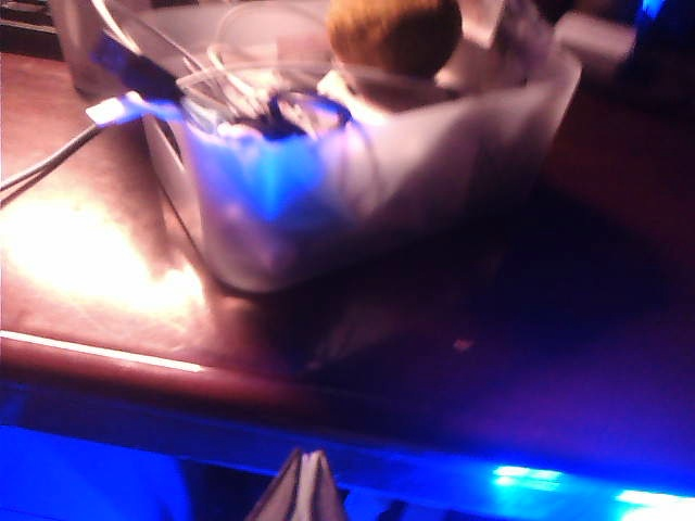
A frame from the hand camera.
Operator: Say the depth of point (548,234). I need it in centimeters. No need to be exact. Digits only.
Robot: 30
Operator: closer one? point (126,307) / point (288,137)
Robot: point (288,137)
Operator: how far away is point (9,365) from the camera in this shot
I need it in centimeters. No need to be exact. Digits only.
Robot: 21
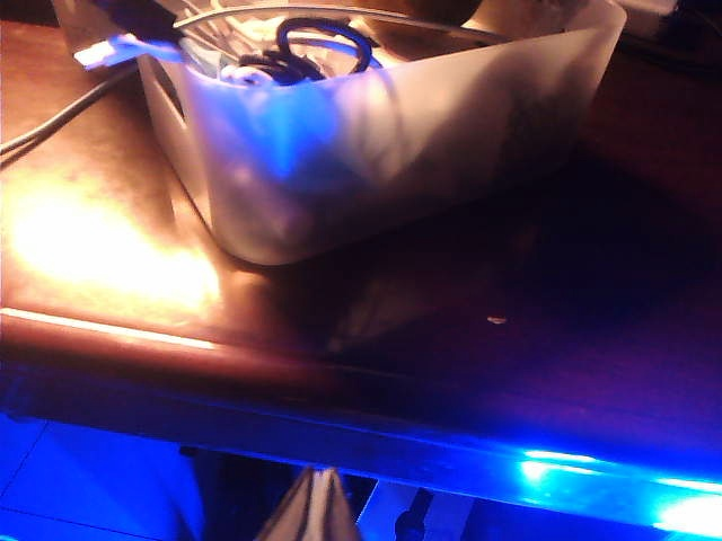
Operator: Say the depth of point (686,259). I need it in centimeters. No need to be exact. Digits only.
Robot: 26
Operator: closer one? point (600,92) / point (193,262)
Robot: point (193,262)
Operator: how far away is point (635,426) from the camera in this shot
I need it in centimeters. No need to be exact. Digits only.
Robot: 19
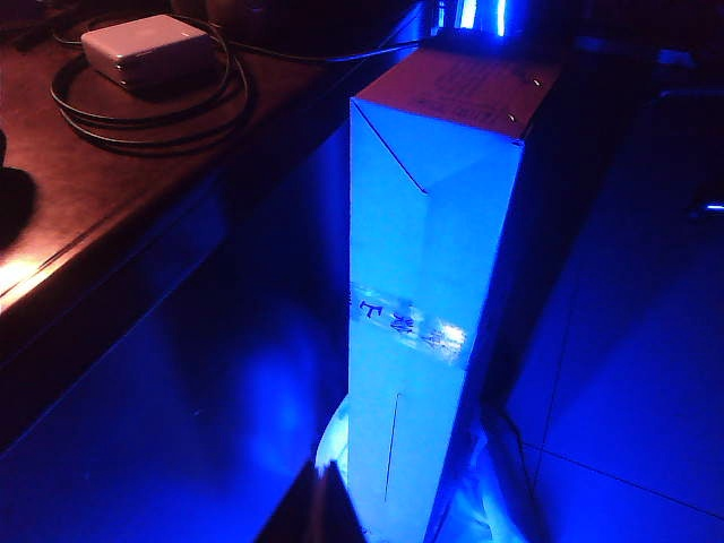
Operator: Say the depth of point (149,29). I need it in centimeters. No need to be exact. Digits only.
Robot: 43
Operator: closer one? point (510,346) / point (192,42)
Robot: point (192,42)
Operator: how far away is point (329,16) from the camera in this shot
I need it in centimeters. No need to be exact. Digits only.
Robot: 54
